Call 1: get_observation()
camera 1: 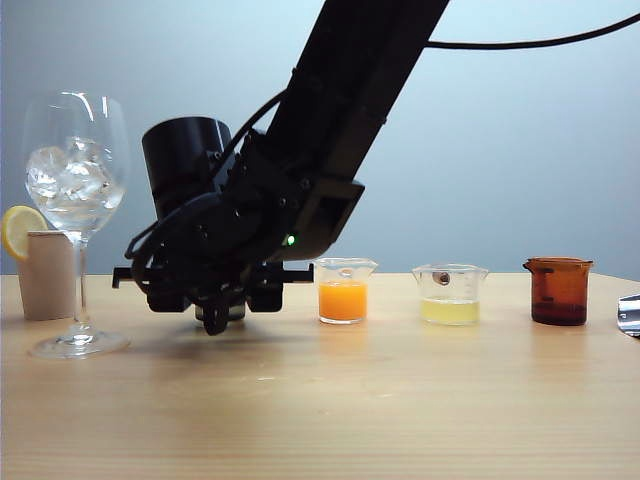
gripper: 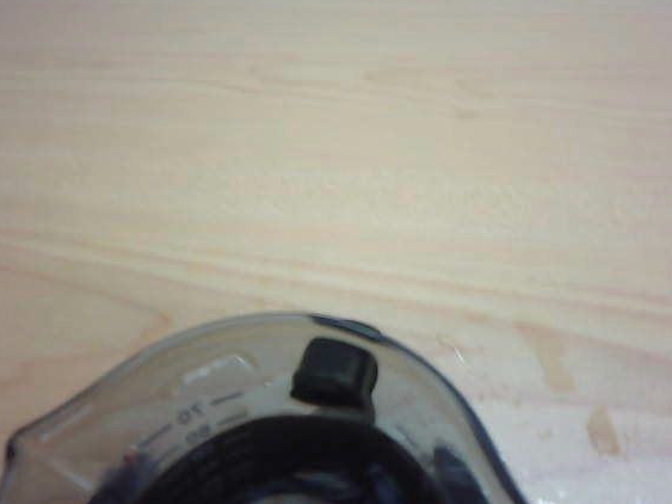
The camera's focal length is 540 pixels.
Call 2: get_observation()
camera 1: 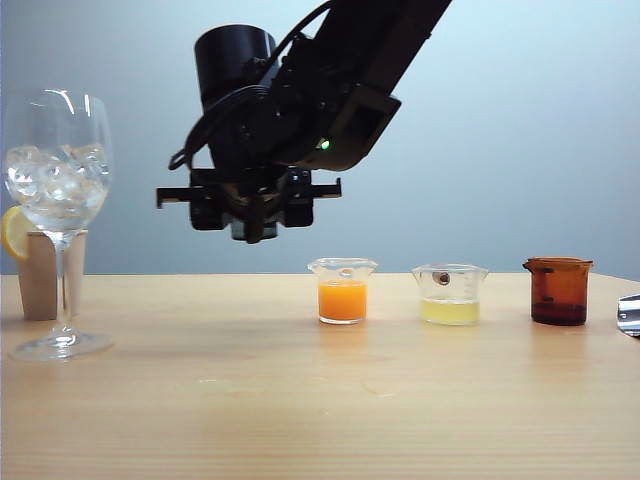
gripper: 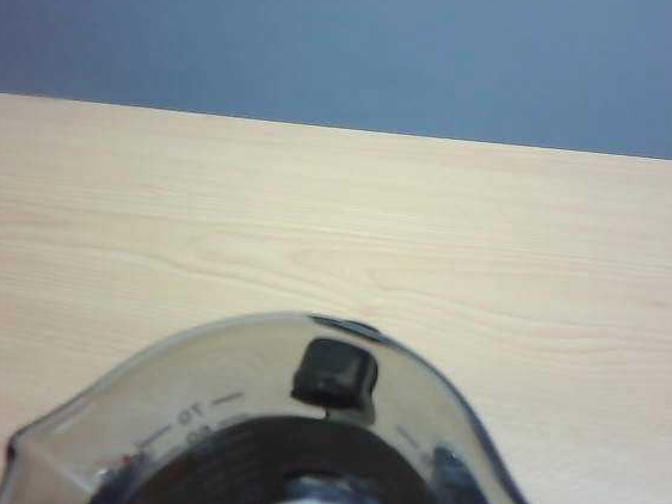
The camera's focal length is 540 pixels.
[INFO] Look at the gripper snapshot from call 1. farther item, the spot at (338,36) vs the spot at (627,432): the spot at (338,36)
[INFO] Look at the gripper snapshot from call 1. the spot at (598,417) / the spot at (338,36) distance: 10.8 in
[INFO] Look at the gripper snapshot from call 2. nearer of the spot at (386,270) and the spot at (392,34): the spot at (386,270)
